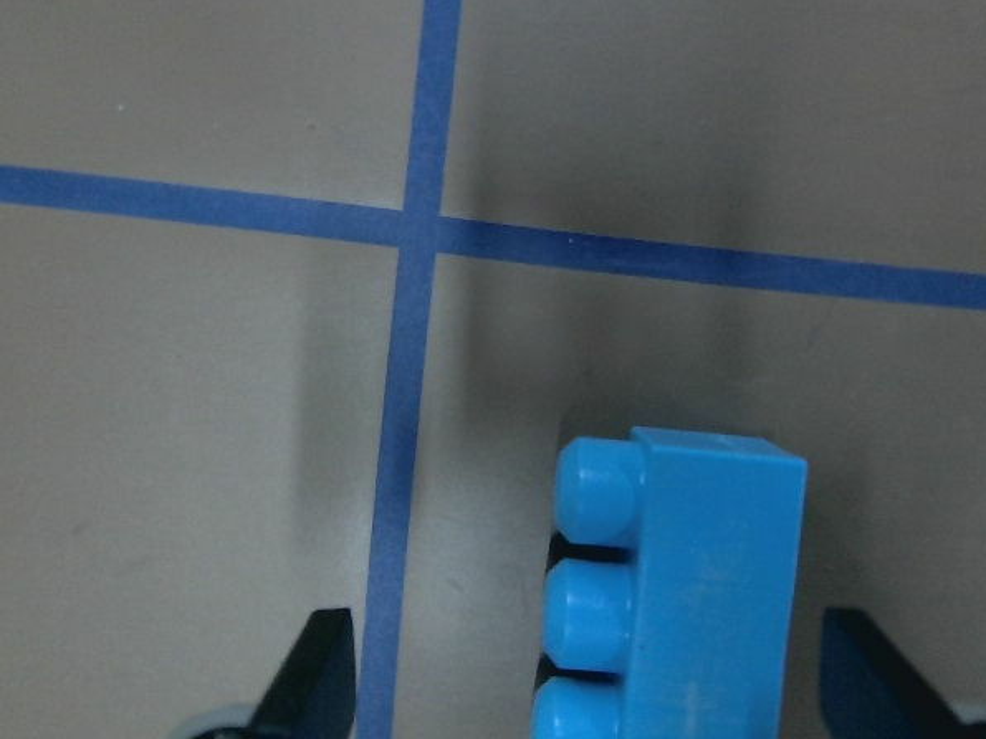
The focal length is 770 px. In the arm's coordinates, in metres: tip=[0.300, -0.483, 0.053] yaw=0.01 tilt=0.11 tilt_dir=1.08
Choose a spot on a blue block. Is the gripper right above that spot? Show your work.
Blue block: pixel (685, 622)
Where the gripper would land: (579, 576)
Error right in the picture ~ 0.024 m
Error up in the picture ~ -0.009 m
Picture right, in the arm's axes = (cos(yaw), sin(yaw)) = (cos(0.01), sin(0.01)) = (1.000, 0.010)
Picture up, in the arm's axes = (-sin(yaw), cos(yaw)) = (-0.010, 1.000)
Move = error right * picture right + error up * picture up = 0.024 * (1.000, 0.010) + (-0.009) * (-0.010, 1.000) = (0.024, -0.009) m
New position = tip + move = (0.300, -0.483) + (0.024, -0.009) = (0.324, -0.492) m
Distance to move = sqrt(0.024**2 + (-0.009)**2) = 0.026 m
Lined up (within 0.02 m)? 0.026 >= 0.02, so no
